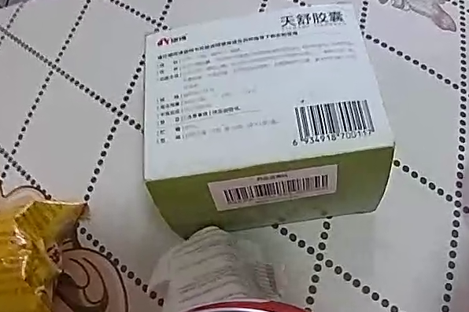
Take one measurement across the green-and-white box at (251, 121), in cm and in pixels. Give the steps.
Physical span ≈ 8.2 cm
Edges: (143, 136), (383, 103)
Span in the image = sqrt((383 - 143)^2 + (136 - 103)^2) = 242 px
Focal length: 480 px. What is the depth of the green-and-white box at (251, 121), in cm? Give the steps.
Depth = focal length * physical span / span in the image = 480 * 8.2 / 242 = 16.3 cm
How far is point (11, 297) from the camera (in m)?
0.167
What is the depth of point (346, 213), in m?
0.198
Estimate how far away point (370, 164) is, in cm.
16.0
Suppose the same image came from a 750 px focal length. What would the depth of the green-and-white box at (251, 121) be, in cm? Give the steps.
Depth = focal length * physical span / span in the image = 750 * 8.2 / 242 = 25.4 cm
